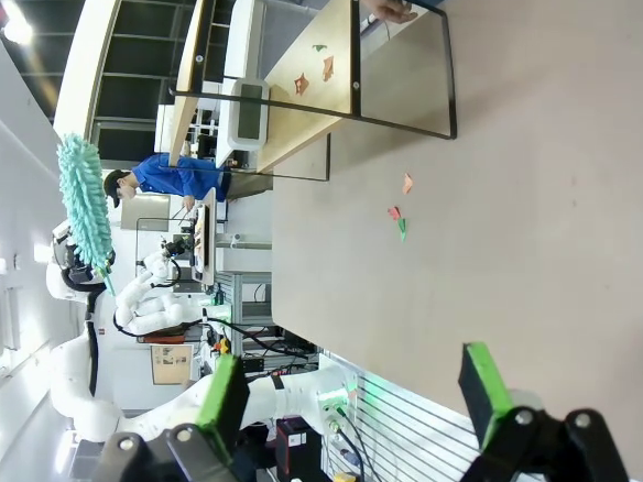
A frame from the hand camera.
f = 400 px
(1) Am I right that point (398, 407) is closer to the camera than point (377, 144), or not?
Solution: no
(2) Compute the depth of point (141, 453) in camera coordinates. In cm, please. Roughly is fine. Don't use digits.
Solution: ten centimetres
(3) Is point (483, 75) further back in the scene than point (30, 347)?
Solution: no
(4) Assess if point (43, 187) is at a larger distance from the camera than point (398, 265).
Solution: yes
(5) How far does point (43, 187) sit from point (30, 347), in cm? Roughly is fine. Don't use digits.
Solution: one hundred seventy centimetres
